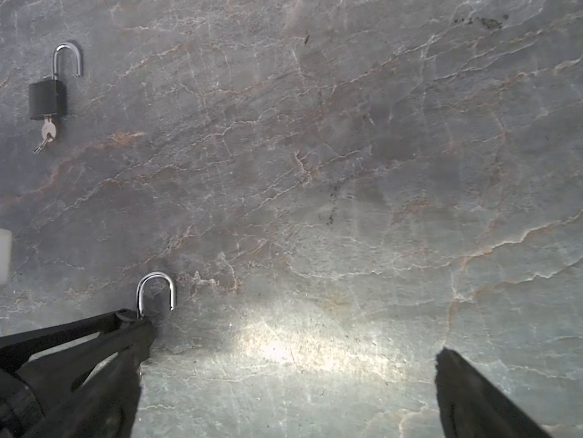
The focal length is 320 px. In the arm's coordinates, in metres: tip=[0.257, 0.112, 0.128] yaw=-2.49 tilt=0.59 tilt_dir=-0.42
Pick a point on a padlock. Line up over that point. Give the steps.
Padlock: at (47, 90)
Spot straight below the gripper: (338, 278)
Offset right in the image ≈ -0.245 m
Offset up in the image ≈ 0.135 m
Image right, in the arm's axes = (cos(yaw), sin(yaw)) = (cos(-2.49), sin(-2.49)) = (-0.795, -0.606)
Image up, in the arm's axes = (-sin(yaw), cos(yaw)) = (0.606, -0.795)
Move = offset right × image right + offset up × image up = -0.245 × (-0.795, -0.606) + 0.135 × (0.606, -0.795) = (0.277, 0.041) m
Goal = tip + move = (0.257, 0.112) + (0.277, 0.041) = (0.534, 0.153) m
Length of the move = √(0.277² + 0.041²) = 0.280 m
Lined up already (within 0.02 m)? 0.280 ≥ 0.02, so no
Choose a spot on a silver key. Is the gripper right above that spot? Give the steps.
Silver key: at (47, 130)
Spot straight below the gripper: (338, 278)
Offset right in the image ≈ -0.252 m
Offset up in the image ≈ 0.105 m
Image right, in the arm's axes = (cos(yaw), sin(yaw)) = (cos(-2.49), sin(-2.49)) = (-0.795, -0.606)
Image up, in the arm's axes = (-sin(yaw), cos(yaw)) = (0.606, -0.795)
Move = offset right × image right + offset up × image up = -0.252 × (-0.795, -0.606) + 0.105 × (0.606, -0.795) = (0.264, 0.069) m
Goal = tip + move = (0.257, 0.112) + (0.264, 0.069) = (0.521, 0.181) m
Length of the move = √(0.264² + 0.069²) = 0.273 m
Lined up (within 0.02 m)? 0.273 ≥ 0.02, so no
